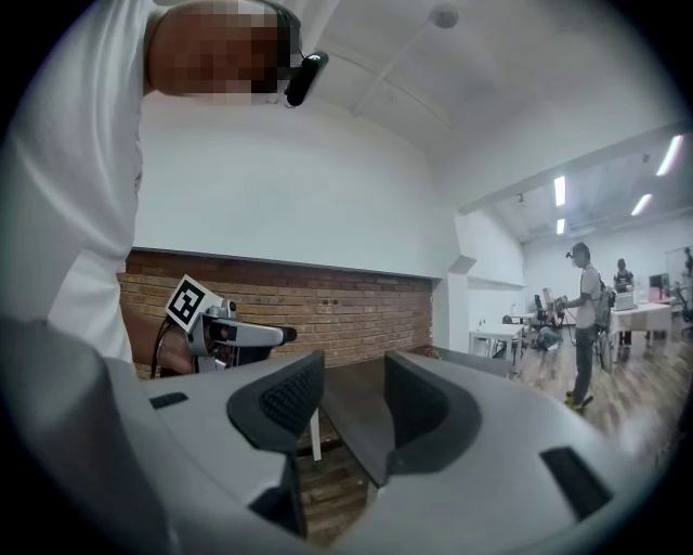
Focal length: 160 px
What depth would a depth sensor at the camera report for the table at (357, 379)?

3 ft

What depth would a depth sensor at the camera report for pixel (356, 370)?
A) 5 ft
B) 2 ft
C) 3 ft

C

What depth would a depth sensor at the camera report for pixel (328, 271)?
A) 4 ft
B) 2 ft

A

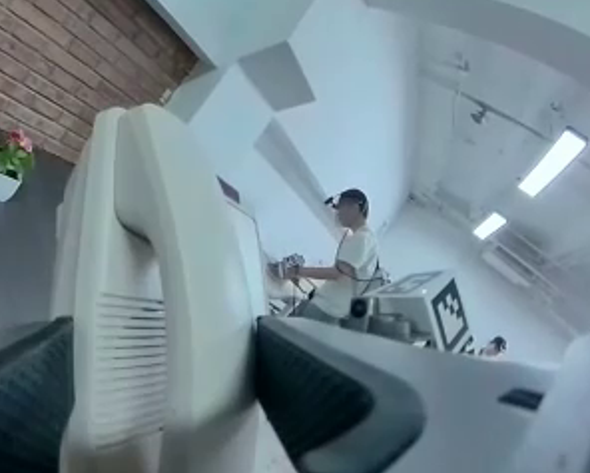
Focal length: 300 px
What depth would a depth sensor at the camera report for pixel (435, 110)?
A) 11 ft
B) 16 ft
C) 7 ft

A

What depth would a depth sensor at the camera report for pixel (327, 244)?
A) 14 ft
B) 28 ft
C) 115 ft
D) 57 ft

A

What depth would a depth sensor at the camera report for pixel (270, 98)?
A) 7 ft
B) 4 ft

B

